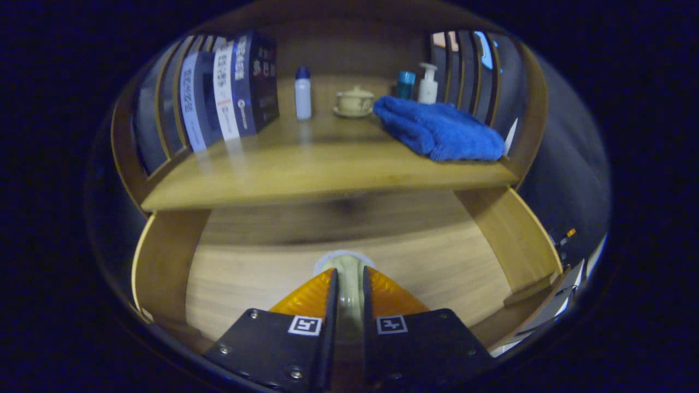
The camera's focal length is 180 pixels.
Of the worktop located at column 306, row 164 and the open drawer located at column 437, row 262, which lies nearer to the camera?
the worktop
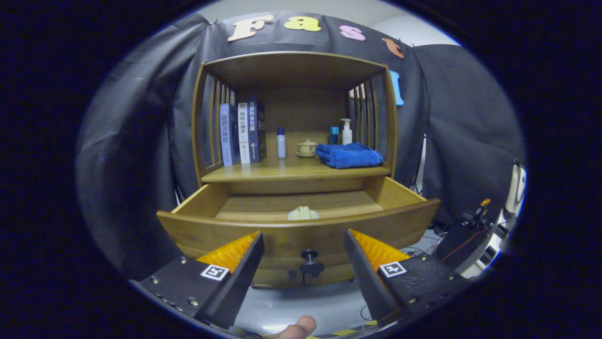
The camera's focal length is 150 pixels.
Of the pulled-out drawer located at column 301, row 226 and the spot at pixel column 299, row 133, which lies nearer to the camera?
the pulled-out drawer located at column 301, row 226
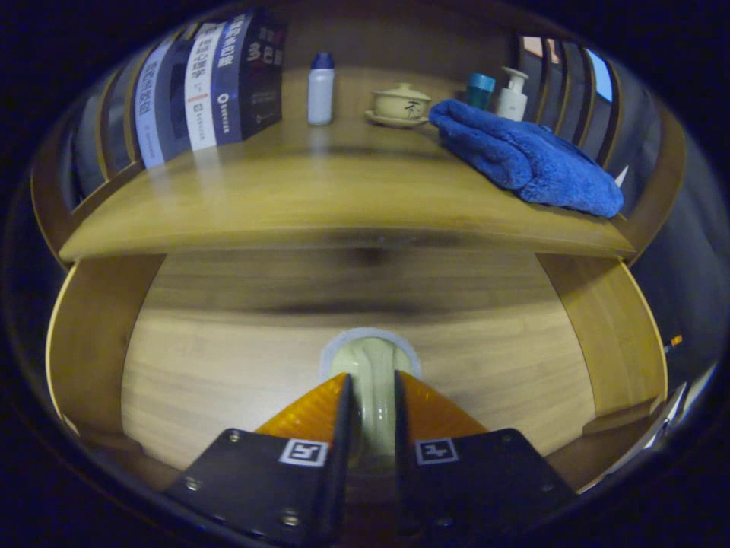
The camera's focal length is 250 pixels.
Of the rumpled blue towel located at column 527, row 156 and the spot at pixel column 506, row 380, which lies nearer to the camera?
the rumpled blue towel located at column 527, row 156
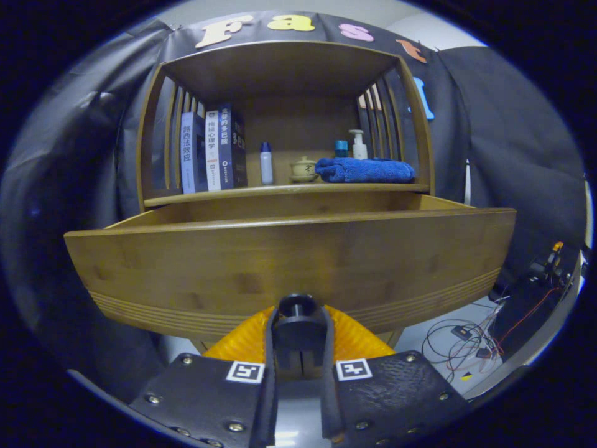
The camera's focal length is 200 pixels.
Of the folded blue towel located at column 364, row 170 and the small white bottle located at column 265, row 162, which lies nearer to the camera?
the folded blue towel
